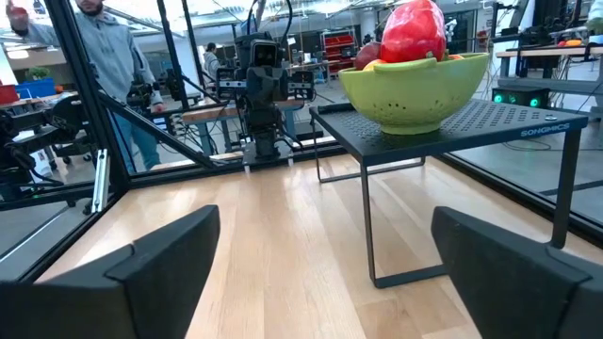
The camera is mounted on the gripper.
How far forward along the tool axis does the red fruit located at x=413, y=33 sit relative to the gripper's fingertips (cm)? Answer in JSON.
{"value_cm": 19.8}

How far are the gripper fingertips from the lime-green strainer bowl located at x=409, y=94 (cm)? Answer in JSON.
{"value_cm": 20.4}

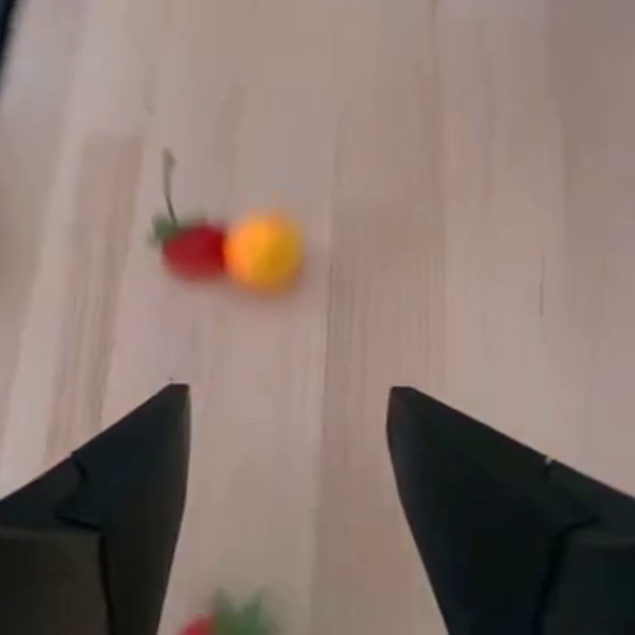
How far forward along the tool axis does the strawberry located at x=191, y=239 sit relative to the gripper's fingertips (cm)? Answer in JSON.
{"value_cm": 14.3}

